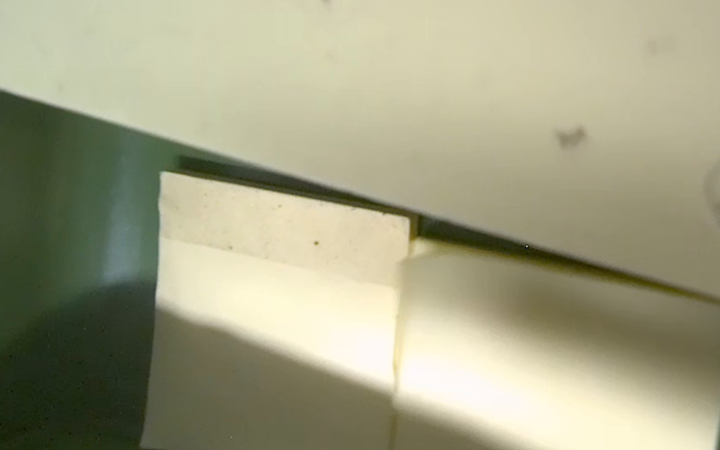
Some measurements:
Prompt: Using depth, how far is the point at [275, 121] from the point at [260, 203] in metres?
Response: about 0.081 metres

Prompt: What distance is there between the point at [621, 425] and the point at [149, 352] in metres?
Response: about 0.136 metres

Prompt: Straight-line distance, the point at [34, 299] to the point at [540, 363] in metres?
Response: about 0.140 metres

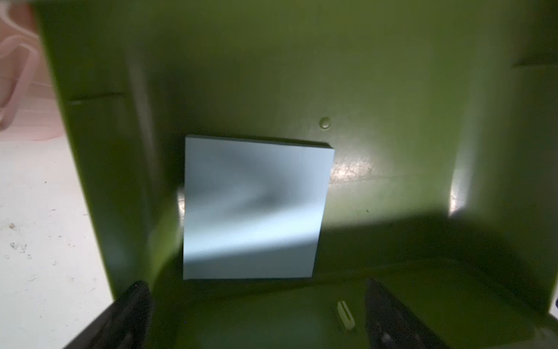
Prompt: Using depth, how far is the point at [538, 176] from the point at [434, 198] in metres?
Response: about 0.045 metres

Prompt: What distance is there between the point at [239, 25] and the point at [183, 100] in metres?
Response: about 0.042 metres

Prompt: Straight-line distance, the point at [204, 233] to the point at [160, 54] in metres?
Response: about 0.086 metres

